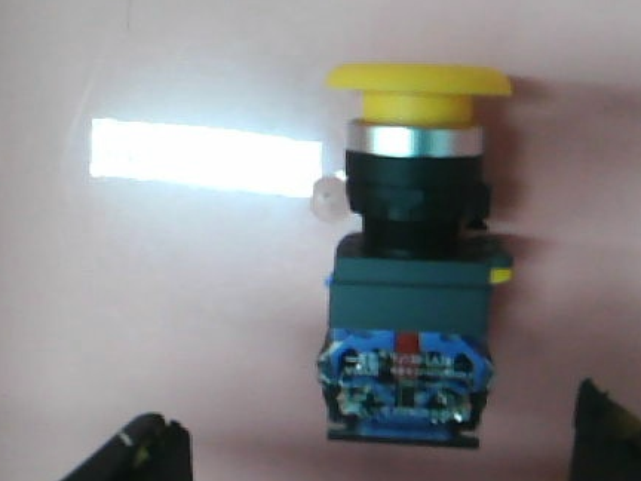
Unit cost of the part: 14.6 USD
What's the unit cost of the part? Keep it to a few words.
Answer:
14.6 USD
I want to know how far the button at pixel 408,281 is from the camera. (in cm)
Answer:
14.8cm
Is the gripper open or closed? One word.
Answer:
Open
camera to the spot at pixel 3,398 distance pls
(in cm)
Answer:
19.5cm
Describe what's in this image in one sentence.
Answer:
A yellow mushroom-head push button with a dark body and blue contact block lies on a pale pinkish surface next to a bright light reflection, with dark gripper fingertips at the bottom corners.
